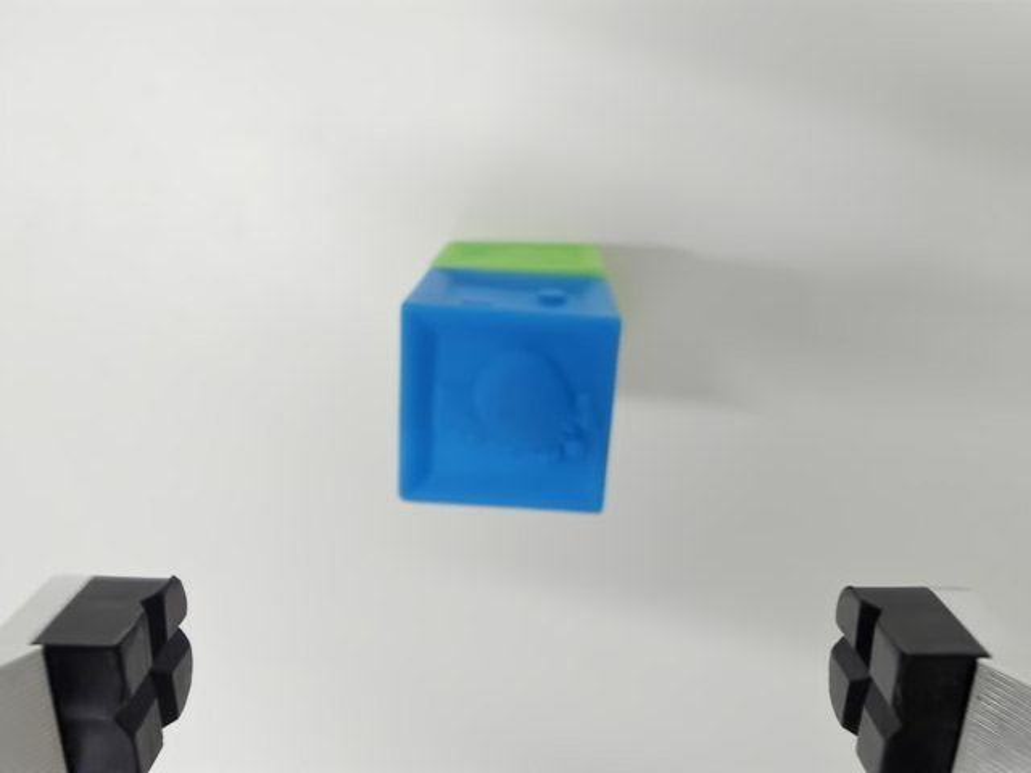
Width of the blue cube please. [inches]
Roughly 2.1 in.

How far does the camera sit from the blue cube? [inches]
Maybe 7.9 in.

